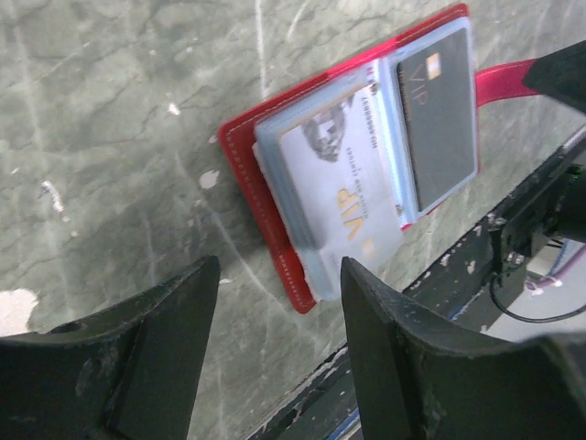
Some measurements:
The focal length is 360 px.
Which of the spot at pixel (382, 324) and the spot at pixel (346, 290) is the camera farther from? the spot at pixel (346, 290)
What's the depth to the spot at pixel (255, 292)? 17 cm
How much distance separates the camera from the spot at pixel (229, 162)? 14 cm
